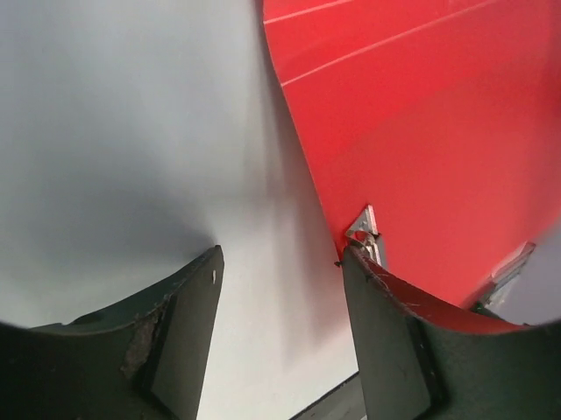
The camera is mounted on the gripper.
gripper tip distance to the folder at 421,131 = 11.4 cm.
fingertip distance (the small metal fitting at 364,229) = 7.5 cm.
